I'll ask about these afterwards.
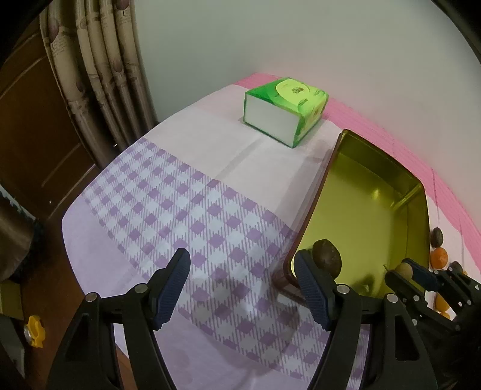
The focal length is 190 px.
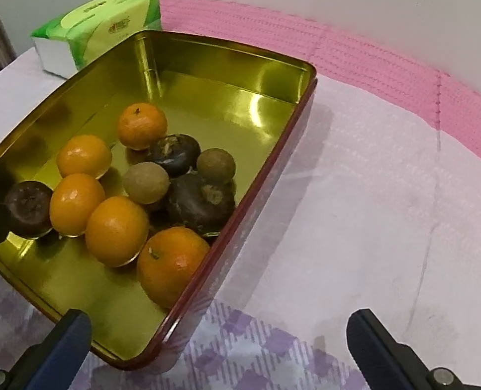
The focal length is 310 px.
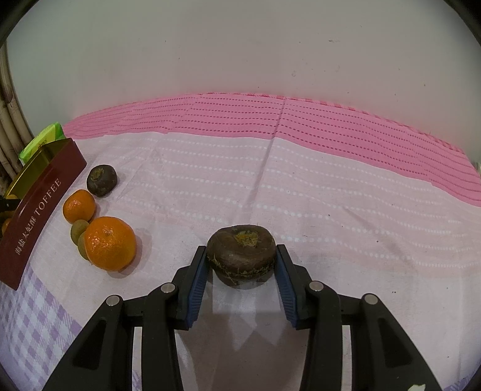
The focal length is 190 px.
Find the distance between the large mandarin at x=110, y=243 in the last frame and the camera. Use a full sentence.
From where the picture was taken, the large mandarin at x=110, y=243 in the last frame is about 10.3 cm away.
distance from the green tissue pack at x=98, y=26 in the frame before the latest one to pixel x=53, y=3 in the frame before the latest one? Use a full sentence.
The green tissue pack at x=98, y=26 in the frame before the latest one and pixel x=53, y=3 in the frame before the latest one sit about 54.3 cm from each other.
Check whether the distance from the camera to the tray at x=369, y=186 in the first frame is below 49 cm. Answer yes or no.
yes
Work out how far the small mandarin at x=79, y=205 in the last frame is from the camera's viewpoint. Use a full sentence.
The small mandarin at x=79, y=205 in the last frame sits 13.3 cm from the camera.
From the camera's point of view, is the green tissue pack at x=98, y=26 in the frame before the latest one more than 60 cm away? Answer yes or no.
no
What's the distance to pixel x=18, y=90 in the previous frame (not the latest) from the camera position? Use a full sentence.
Pixel x=18, y=90 in the previous frame (not the latest) lies at roughly 29.1 cm from the camera.
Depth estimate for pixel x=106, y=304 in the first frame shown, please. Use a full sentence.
In camera coordinates, pixel x=106, y=304 in the first frame shown has a depth of 6.0 cm.
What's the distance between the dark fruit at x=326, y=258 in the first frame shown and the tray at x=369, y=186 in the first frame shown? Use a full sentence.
A string stretched from the dark fruit at x=326, y=258 in the first frame shown to the tray at x=369, y=186 in the first frame shown would measure 16.9 cm.
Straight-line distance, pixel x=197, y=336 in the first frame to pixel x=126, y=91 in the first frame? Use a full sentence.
A string stretched from pixel x=197, y=336 in the first frame to pixel x=126, y=91 in the first frame would measure 102.6 cm.
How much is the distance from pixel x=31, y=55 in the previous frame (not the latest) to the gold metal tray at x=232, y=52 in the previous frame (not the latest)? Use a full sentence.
The vector from pixel x=31, y=55 in the previous frame (not the latest) to the gold metal tray at x=232, y=52 in the previous frame (not the latest) has a length of 33.4 cm.
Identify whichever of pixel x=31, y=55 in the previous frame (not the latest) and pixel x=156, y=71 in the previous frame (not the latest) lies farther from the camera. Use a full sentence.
Out of pixel x=31, y=55 in the previous frame (not the latest) and pixel x=156, y=71 in the previous frame (not the latest), the one further from the camera is pixel x=31, y=55 in the previous frame (not the latest).
